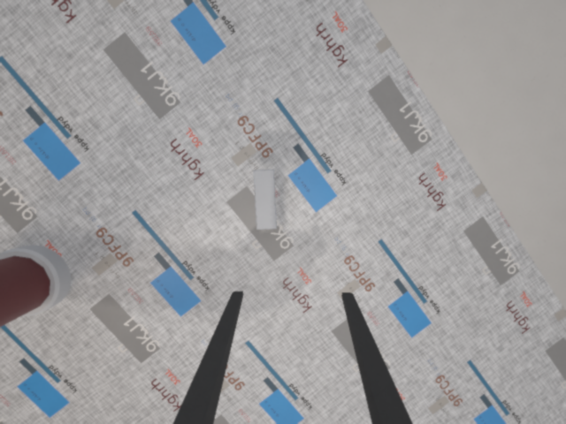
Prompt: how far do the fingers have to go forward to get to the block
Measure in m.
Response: ~0.158 m

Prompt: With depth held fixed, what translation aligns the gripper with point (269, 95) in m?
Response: 0.032 m to the left, 0.131 m up

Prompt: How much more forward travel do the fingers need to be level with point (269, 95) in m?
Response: ~0.217 m

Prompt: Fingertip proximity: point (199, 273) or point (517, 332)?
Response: point (199, 273)

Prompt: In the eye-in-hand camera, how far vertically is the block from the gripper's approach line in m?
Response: 0.008 m up

